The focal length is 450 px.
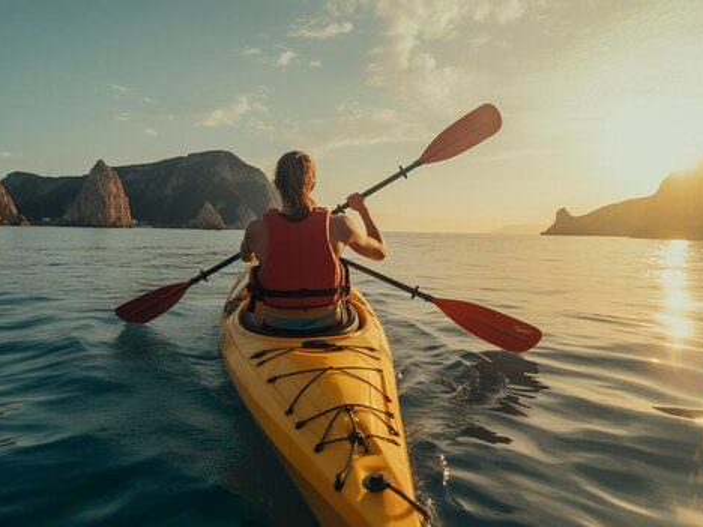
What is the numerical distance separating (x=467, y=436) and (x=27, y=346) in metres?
6.08

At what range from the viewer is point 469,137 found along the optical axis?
7.90m

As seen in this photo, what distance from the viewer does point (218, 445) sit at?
3702 mm

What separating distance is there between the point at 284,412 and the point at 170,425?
1369mm

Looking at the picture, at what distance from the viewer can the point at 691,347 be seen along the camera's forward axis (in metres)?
7.42

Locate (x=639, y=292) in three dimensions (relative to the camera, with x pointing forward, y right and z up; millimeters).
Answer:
(14338, 8739, -870)

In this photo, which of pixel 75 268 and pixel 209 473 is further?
pixel 75 268

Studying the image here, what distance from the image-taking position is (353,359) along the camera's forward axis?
4.02 meters

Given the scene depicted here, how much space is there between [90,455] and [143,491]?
0.73 meters

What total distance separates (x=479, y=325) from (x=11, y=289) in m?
11.5

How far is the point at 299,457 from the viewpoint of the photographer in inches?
115

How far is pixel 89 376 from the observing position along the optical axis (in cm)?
517

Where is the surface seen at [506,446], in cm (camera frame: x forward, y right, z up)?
(392, 131, -156)

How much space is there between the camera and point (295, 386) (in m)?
3.56

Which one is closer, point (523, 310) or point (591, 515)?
point (591, 515)

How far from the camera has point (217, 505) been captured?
286 cm

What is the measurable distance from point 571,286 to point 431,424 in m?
13.1

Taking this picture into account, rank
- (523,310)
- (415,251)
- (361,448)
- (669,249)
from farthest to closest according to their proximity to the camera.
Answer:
(669,249), (415,251), (523,310), (361,448)

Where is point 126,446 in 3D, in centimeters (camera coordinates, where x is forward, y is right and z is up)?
(354, -181, -148)

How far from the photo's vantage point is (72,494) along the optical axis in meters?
2.84

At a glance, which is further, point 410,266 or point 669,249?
point 669,249

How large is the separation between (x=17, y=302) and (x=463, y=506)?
10230 mm

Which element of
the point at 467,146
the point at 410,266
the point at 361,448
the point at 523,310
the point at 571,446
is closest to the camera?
the point at 361,448
